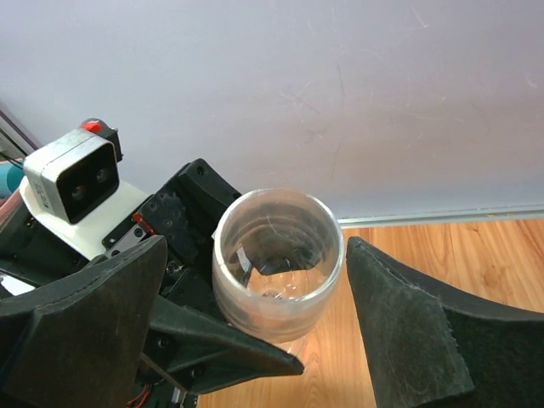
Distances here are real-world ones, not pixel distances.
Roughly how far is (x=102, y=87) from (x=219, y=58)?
0.657ft

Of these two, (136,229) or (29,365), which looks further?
(136,229)

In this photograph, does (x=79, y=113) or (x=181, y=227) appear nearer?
(x=181, y=227)

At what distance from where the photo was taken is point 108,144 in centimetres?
19.0

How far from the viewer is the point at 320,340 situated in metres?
0.490

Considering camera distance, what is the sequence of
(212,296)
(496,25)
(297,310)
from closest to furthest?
1. (297,310)
2. (212,296)
3. (496,25)

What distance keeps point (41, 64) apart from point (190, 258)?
0.464m

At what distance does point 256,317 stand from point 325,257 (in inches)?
1.90

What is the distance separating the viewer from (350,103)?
47.9cm

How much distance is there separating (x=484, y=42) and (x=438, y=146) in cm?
16.1

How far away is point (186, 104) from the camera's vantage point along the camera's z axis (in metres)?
0.513

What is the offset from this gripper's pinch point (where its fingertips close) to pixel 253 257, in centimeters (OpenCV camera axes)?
(-0.3, 1.4, 4.9)

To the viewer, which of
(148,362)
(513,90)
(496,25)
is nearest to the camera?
(148,362)

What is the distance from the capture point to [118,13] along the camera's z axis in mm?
420

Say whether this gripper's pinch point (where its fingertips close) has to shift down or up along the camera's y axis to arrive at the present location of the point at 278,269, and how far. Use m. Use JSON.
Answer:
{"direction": "down", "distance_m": 0.022}

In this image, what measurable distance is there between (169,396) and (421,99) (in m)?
0.562

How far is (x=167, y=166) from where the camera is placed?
2.032 ft

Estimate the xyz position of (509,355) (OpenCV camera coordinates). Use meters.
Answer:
(0.039, 0.025, 0.053)

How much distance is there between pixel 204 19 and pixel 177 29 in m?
0.041

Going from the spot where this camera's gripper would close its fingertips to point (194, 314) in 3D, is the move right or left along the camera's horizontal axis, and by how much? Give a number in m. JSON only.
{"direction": "left", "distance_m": 0.033}

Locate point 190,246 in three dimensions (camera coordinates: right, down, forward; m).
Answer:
(-0.054, 0.030, 0.225)

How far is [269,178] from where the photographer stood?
0.616 metres

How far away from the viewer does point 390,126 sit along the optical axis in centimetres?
50.1

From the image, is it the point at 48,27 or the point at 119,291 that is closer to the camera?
the point at 119,291

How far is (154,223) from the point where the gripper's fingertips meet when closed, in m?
0.093

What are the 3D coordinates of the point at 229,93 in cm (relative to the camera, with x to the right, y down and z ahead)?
(-6.0, -16.0, 48.9)

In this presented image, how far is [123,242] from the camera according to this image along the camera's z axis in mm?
200
